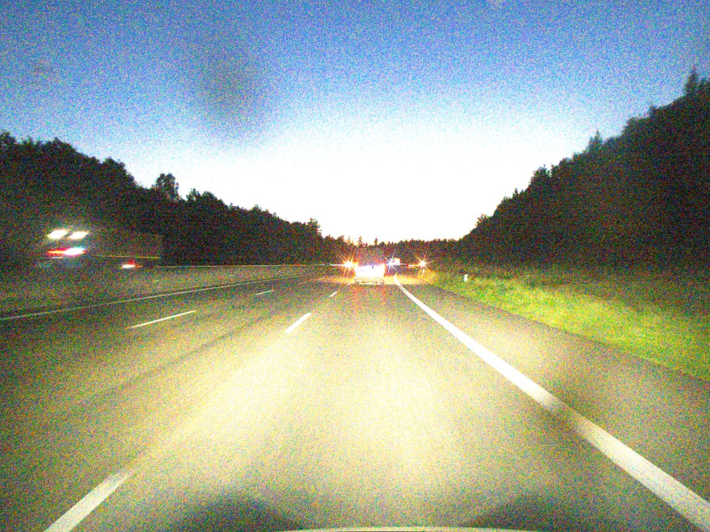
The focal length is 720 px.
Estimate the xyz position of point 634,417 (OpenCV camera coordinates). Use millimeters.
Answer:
(2883, 1492, 7303)

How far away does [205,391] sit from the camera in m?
8.56

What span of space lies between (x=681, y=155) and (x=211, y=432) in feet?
137

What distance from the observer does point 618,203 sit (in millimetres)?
42271

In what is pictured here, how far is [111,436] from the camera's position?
6.31 m

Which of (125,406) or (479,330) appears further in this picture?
(479,330)

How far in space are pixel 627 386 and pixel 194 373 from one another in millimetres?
5791

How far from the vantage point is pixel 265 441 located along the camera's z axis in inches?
243

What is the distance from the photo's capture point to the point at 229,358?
1157 cm

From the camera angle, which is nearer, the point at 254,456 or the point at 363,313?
the point at 254,456

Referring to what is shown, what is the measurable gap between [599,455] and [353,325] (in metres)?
12.4

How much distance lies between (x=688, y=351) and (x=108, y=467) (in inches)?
372

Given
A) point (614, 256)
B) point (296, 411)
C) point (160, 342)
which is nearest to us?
point (296, 411)

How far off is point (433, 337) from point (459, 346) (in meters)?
1.69

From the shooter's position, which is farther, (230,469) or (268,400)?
(268,400)

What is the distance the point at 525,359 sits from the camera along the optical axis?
466 inches

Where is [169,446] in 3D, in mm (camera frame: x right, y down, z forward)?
(-1553, 1439, 6070)

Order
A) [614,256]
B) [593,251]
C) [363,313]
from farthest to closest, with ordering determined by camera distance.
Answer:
[593,251]
[614,256]
[363,313]

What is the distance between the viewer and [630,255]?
28.2 m

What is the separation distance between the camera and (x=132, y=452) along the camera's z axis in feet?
19.3

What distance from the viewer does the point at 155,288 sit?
34.5 meters

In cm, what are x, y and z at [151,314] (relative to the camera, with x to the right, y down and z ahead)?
(-571, 131, 2039)

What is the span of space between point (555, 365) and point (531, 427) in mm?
4579
